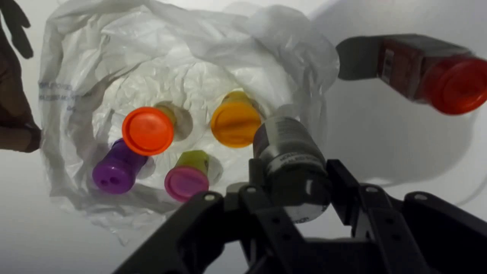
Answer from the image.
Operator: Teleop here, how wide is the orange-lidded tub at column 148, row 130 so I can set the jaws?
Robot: Around 2.0 in
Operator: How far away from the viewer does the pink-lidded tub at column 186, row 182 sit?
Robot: Around 12.6 in
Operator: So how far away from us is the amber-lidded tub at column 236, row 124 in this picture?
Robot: Around 11.1 in
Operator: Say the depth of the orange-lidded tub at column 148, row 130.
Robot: Around 11.2 in
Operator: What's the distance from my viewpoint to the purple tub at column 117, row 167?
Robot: Around 12.1 in
